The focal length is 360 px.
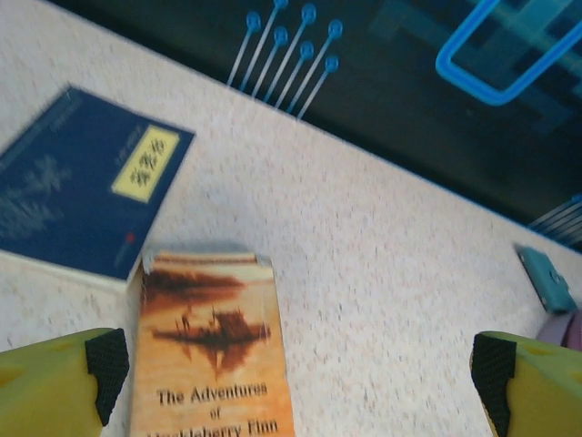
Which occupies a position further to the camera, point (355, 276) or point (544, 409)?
point (355, 276)

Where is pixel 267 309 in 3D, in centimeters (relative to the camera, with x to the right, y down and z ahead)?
(-1.9, 7.3, 28.5)

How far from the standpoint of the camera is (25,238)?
0.820 feet

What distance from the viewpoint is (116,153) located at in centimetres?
32.3

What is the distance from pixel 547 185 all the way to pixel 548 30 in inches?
11.02

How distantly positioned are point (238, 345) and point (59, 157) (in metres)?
0.217

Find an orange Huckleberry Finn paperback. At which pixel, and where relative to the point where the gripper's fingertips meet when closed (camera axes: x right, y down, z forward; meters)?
(214, 355), offset (-0.056, 0.064, 0.160)

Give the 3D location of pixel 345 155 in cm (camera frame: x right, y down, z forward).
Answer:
(7.8, -9.0, 51.1)

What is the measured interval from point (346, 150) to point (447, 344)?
288 mm

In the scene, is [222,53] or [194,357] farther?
[222,53]

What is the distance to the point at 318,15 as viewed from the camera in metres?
0.418

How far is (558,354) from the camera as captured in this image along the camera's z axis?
74mm

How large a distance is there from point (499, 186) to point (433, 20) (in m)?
0.324

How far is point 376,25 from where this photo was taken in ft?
1.384

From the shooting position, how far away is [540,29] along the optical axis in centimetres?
41.5

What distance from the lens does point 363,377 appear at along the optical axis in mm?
325

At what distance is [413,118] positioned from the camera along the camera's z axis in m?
0.516

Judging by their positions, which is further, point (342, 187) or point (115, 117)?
point (342, 187)
